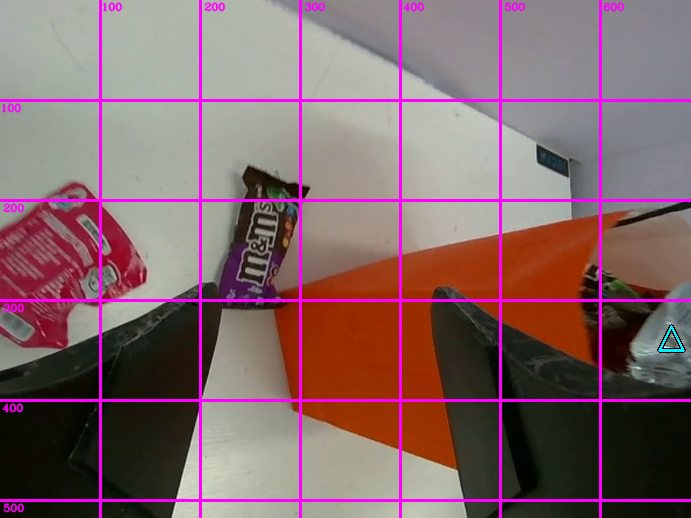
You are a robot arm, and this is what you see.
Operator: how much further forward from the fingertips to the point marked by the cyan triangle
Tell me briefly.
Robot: Close to 50 millimetres.
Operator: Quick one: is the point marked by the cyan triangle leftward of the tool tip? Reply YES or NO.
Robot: NO.
